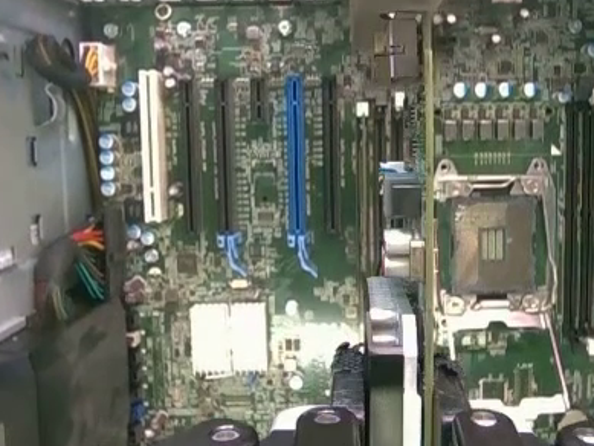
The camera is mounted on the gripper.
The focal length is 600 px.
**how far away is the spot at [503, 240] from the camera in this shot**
0.350 m

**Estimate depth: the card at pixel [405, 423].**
0.128 m

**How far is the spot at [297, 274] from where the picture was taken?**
0.365 m

